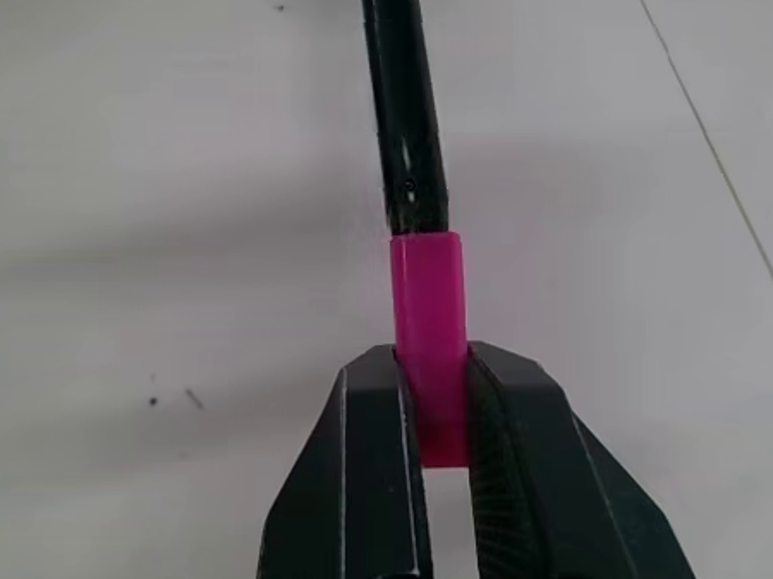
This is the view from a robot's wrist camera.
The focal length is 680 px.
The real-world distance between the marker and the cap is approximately 3.3 centimetres.
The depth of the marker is 9.4 centimetres.
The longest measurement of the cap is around 3.1 centimetres.
